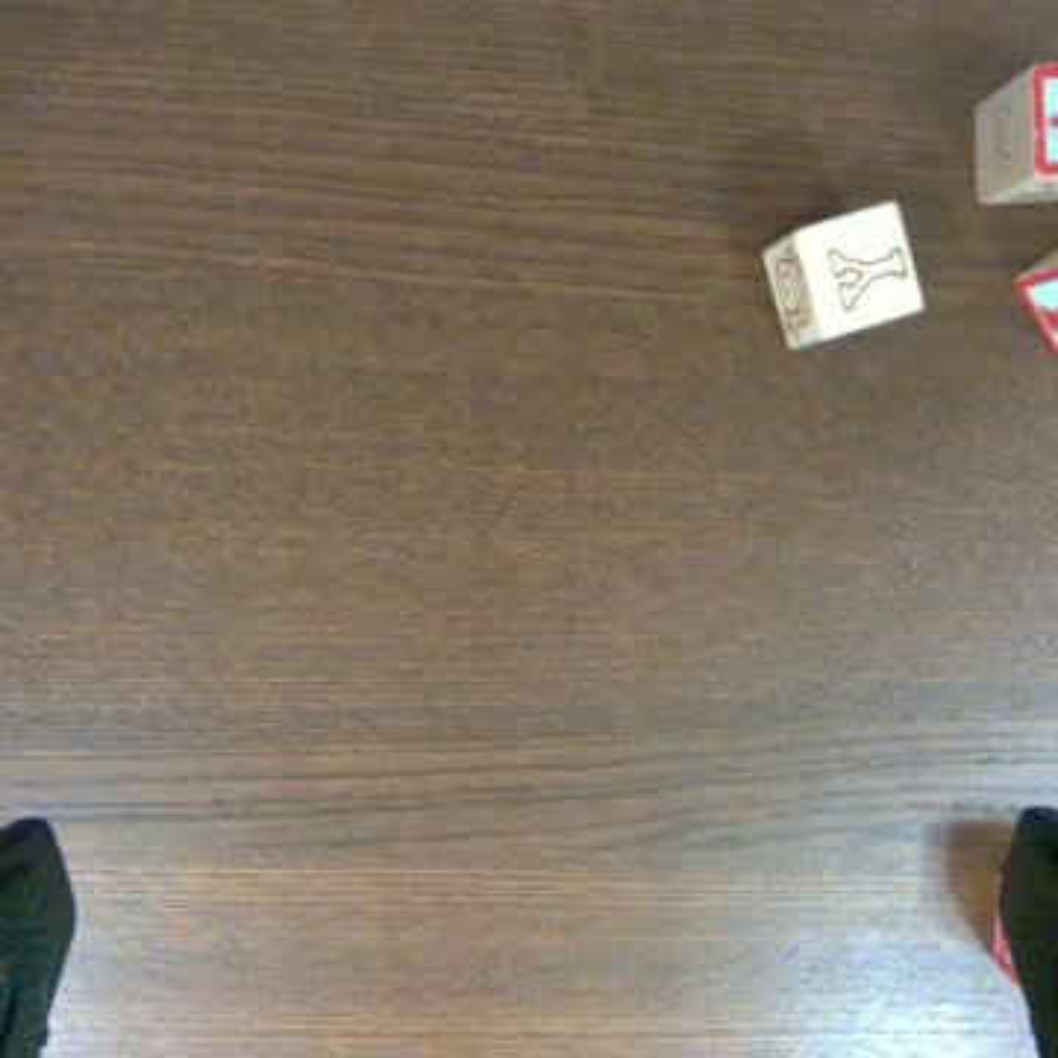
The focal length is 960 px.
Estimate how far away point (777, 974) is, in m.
0.303
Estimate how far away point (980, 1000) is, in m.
0.309
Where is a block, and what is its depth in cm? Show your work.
Pixel: (844, 277)
Opposite edges: (773, 296), (908, 256)
Size in pixels = √((908 − 773)² + (296 − 256)²) = 141 px
Physical size ≈ 3.7 cm
Depth = focal length × physical size / size in pixels = 960 × 3.7 / 141 = 25.2 cm
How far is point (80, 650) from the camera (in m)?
0.281
